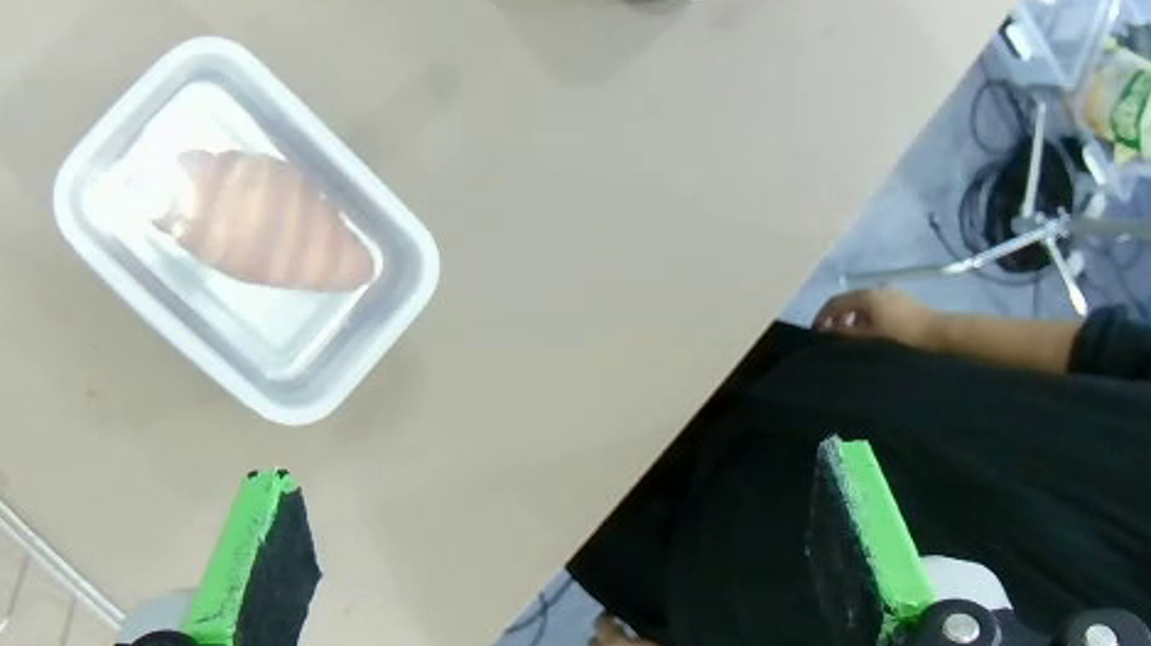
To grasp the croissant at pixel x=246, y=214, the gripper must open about 0.066 m.
